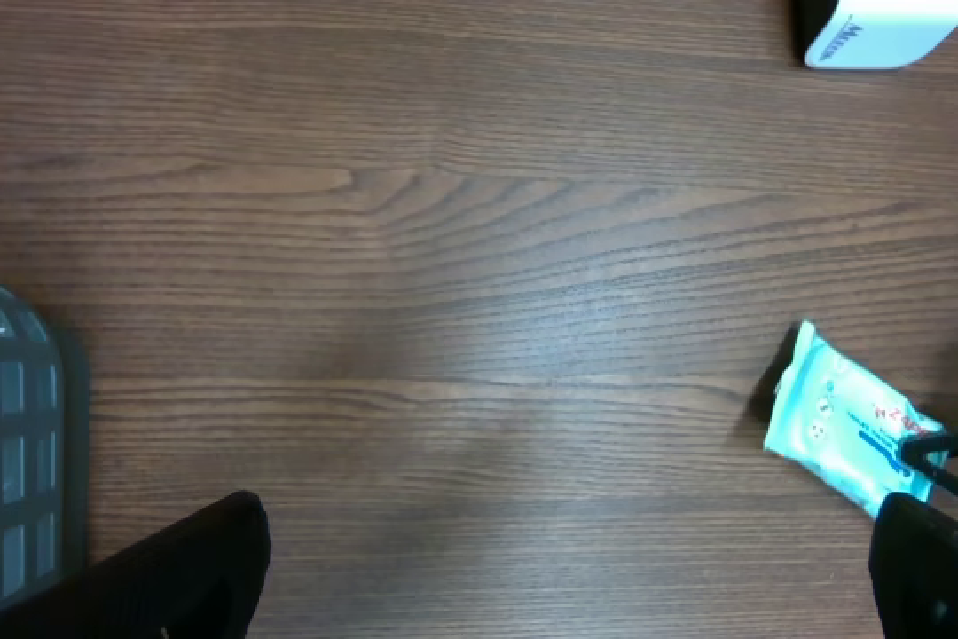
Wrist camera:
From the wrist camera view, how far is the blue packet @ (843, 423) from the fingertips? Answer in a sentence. The distance from the fingertips to the blue packet @ (843, 423) is 30.3 cm.
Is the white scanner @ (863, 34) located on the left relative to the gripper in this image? No
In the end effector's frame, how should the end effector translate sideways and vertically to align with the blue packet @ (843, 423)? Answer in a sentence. The alignment correction needed for the blue packet @ (843, 423) in the end effector's frame is 17.0 cm to the right and 13.4 cm down.
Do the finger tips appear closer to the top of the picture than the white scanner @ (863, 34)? No.
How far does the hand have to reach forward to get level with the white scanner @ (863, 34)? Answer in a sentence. The approach-axis offset between the TCP and the white scanner @ (863, 34) is 32.6 cm.
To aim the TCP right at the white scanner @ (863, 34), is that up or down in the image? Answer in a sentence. Per the wrist feed, pointing the jaws at the white scanner @ (863, 34) needs a move up.
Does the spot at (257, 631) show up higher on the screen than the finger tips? No.
